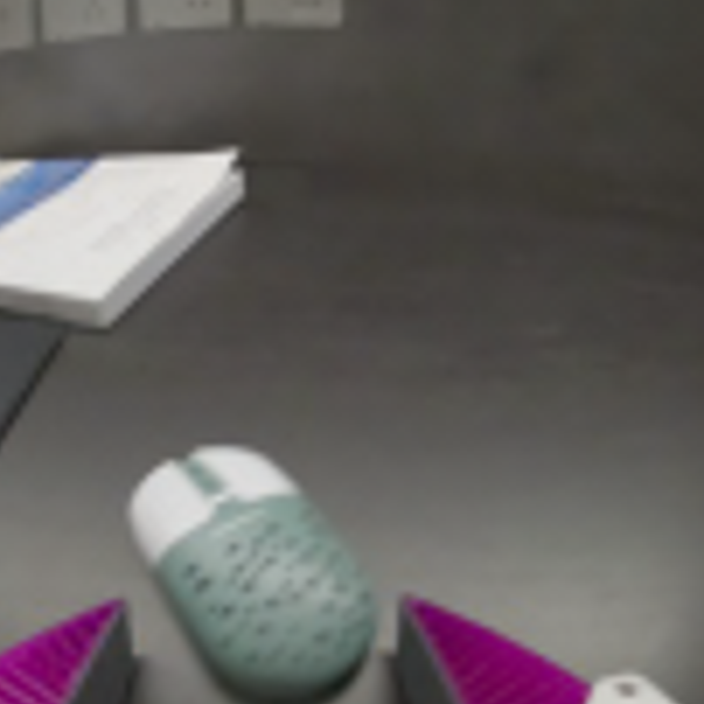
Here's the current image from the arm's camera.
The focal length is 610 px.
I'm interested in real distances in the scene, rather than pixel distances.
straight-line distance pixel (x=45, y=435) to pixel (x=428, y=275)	10.6 in
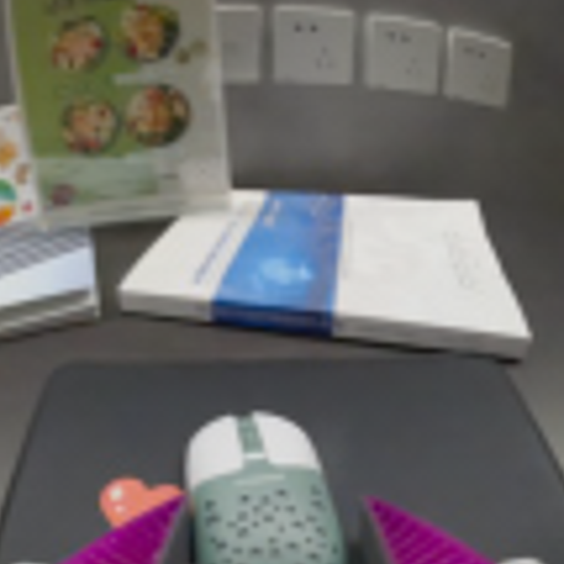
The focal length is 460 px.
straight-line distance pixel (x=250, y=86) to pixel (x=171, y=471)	16.1 in
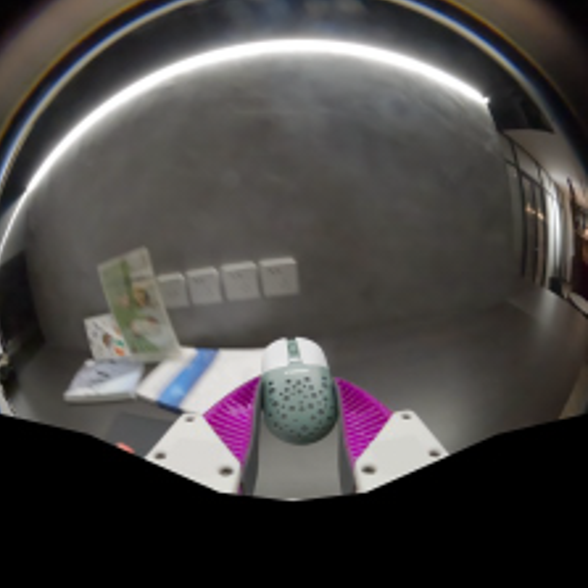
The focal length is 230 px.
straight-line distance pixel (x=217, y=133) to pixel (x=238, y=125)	2.3 in
